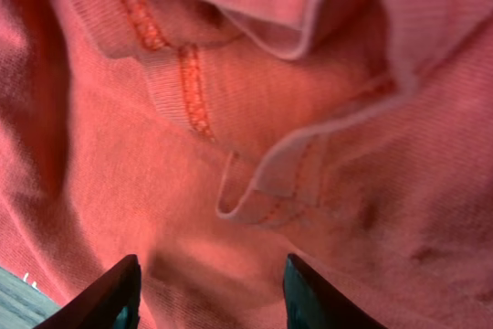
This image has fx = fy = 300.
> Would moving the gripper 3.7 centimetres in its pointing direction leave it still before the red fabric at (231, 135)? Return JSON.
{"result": false}
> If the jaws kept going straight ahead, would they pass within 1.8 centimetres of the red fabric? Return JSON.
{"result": false}
